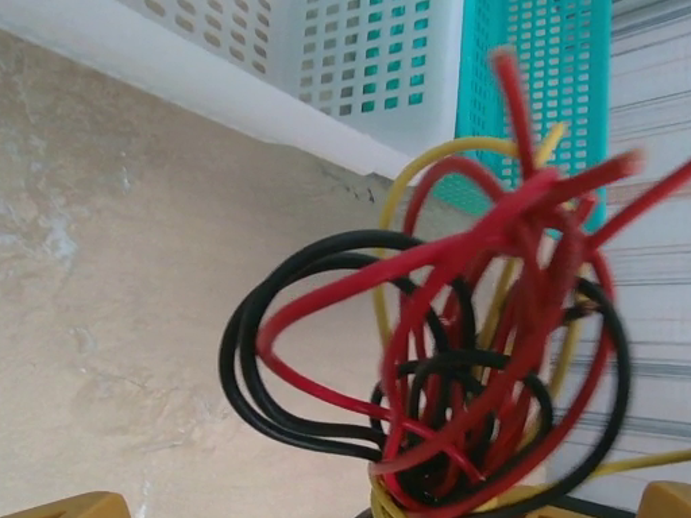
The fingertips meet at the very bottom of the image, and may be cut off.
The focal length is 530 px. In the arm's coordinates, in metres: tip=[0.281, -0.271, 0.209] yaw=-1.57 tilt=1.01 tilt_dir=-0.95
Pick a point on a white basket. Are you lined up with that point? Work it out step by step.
White basket: at (263, 65)
Where the gripper would land if lowered vertically: (5, 417)
Offset right in the image ≈ 0.114 m
Offset up in the image ≈ 0.192 m
Image right, in the arm's axes = (cos(yaw), sin(yaw)) = (cos(-1.57), sin(-1.57)) = (0.001, -1.000)
Image up, in the arm's axes = (-sin(yaw), cos(yaw)) = (1.000, 0.001)
Move = offset right * image right + offset up * image up = 0.114 * (0.001, -1.000) + 0.192 * (1.000, 0.001) = (0.192, -0.114) m
Target = tip + move = (0.281, -0.271) + (0.192, -0.114) = (0.473, -0.385) m
Distance to move = sqrt(0.192^2 + (-0.114)^2) = 0.223 m
Lined up (within 0.02 m)? 0.223 >= 0.02, so no
